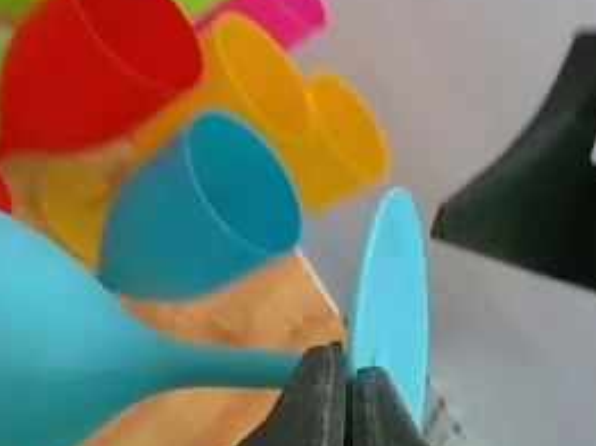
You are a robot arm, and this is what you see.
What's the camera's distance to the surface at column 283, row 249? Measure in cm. ~45.3 cm
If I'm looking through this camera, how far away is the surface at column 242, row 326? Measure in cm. ~67.5 cm
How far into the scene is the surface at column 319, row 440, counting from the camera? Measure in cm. ~10.1 cm
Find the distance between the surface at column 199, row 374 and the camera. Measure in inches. ~7.3 in
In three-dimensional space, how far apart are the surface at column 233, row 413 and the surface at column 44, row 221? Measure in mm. ~180 mm
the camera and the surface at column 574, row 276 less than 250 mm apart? No
